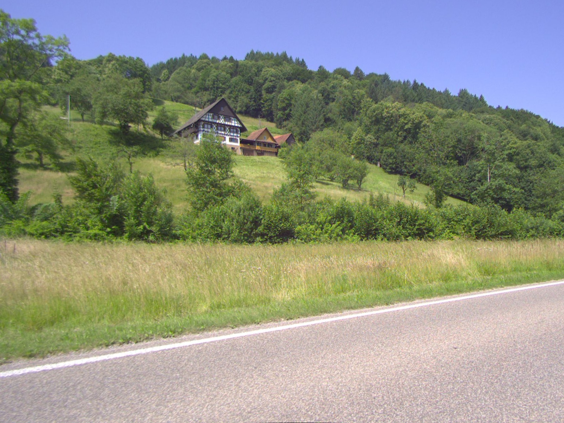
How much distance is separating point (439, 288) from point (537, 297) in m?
1.81

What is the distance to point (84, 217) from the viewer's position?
85.2ft

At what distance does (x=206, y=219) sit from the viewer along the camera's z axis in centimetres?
2901

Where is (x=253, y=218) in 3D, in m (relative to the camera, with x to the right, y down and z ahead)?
(-2.23, 0.58, 28.43)

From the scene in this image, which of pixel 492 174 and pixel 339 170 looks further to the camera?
pixel 339 170

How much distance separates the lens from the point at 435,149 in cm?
4813

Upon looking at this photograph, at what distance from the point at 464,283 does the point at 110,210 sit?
25.0 metres

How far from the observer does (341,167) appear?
78.7 m

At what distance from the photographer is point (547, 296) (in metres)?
6.66

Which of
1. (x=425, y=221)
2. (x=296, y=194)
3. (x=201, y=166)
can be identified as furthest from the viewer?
(x=296, y=194)

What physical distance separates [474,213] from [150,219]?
28.5 m

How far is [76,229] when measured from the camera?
25.4m

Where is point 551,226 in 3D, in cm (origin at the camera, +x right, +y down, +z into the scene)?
(2736, 149, 3377)

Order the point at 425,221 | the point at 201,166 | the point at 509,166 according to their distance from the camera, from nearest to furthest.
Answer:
the point at 425,221 → the point at 201,166 → the point at 509,166

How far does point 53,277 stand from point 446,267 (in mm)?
8841

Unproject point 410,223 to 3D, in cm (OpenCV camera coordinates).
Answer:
(1134, 102, 3001)

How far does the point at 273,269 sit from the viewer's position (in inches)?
311

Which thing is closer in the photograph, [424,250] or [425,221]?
[424,250]

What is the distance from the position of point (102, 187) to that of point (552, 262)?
85.7 feet

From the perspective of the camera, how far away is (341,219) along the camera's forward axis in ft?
98.8

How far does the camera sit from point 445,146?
4798 cm

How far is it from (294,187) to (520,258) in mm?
33930

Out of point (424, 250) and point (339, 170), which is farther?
point (339, 170)
